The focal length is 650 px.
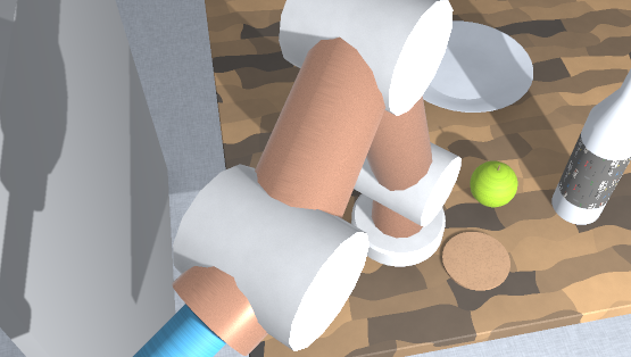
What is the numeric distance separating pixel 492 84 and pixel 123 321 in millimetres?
753

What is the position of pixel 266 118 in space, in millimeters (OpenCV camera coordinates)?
(-84, -103, 1130)

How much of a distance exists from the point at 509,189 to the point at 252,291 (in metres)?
0.60

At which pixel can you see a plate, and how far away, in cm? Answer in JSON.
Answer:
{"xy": [480, 71], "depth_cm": 119.5}

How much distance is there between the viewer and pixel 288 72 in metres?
1.21

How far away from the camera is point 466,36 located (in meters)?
1.25

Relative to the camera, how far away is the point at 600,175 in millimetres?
886

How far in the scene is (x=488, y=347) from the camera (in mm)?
1522

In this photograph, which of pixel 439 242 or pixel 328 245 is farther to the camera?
pixel 439 242

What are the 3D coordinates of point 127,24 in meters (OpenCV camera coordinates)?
(-0.654, -0.537, 2.324)

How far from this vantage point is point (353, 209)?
0.96 meters

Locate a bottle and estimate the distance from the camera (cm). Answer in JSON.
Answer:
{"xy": [606, 144], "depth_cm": 84.5}

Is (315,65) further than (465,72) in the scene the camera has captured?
No

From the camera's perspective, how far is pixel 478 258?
93.6 cm

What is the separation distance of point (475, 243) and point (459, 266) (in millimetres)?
49

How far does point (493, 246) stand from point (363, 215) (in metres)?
0.20

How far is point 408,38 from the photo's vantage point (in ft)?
1.68

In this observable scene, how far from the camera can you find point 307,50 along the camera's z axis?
0.56 meters

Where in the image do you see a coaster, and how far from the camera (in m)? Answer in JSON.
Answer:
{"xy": [475, 260], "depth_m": 0.933}
